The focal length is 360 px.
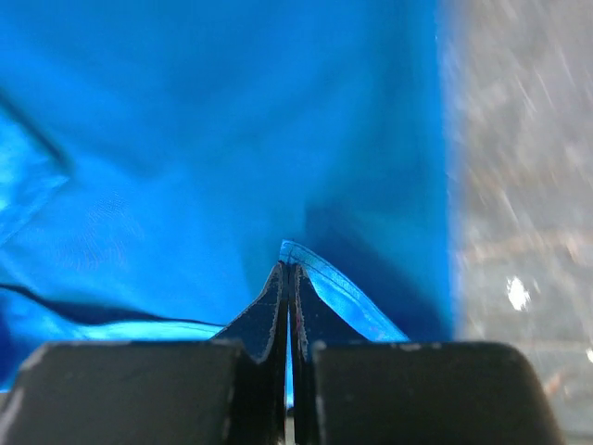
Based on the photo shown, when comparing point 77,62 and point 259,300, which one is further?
point 77,62

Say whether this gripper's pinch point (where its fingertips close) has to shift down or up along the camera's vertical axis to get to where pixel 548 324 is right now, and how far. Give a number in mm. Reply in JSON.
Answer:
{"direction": "down", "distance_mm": 30}

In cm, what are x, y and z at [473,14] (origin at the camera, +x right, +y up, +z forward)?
(5.5, 6.4, 11.0)

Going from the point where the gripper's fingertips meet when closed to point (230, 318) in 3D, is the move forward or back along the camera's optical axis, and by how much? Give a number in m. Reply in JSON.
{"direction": "forward", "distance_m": 0.055}

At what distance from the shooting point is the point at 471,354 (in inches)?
1.32

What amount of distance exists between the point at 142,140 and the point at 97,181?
3.5 cm

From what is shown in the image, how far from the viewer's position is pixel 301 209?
0.160 metres

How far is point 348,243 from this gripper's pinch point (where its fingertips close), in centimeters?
3.3

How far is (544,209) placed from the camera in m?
0.144

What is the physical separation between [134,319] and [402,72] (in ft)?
0.638

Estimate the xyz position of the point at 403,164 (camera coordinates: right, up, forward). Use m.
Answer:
(0.042, 0.023, 0.141)

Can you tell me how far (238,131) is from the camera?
0.143 meters

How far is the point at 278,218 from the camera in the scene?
0.165 metres

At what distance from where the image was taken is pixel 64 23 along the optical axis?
0.429ft

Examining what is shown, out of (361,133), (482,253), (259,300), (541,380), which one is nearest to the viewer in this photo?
(259,300)

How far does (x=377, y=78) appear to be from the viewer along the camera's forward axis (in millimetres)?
125

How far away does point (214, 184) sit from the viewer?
0.159 meters

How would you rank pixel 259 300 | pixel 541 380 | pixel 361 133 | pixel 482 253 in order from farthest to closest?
pixel 541 380 → pixel 482 253 → pixel 361 133 → pixel 259 300

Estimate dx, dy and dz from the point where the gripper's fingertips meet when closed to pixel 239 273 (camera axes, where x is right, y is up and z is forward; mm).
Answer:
(-27, -5, 38)

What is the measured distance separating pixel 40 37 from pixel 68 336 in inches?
6.97

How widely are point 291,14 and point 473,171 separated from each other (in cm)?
8.8

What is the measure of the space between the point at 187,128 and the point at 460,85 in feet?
0.337

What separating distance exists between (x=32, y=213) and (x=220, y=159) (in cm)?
10.9

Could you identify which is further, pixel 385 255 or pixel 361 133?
pixel 385 255

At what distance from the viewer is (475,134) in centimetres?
13.1

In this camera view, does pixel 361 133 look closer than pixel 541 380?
Yes

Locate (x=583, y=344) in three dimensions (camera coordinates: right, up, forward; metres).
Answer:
(0.148, -0.062, 0.183)
